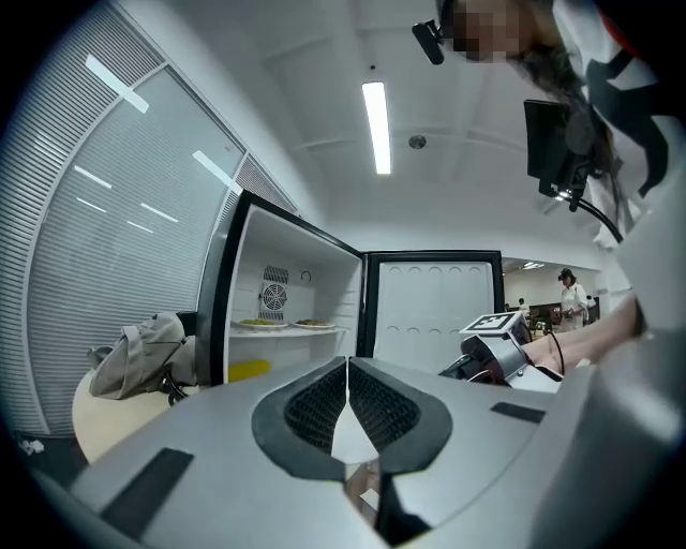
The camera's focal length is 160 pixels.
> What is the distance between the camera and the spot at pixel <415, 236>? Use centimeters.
269.2 centimeters.
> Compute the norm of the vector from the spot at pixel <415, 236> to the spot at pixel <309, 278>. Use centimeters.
259.9 centimeters.
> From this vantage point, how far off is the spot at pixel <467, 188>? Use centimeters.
241.9 centimeters.
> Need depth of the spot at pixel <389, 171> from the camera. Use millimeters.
1958 millimeters.
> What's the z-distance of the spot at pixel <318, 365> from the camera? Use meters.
0.093 meters.
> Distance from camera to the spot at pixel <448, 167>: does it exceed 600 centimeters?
No.
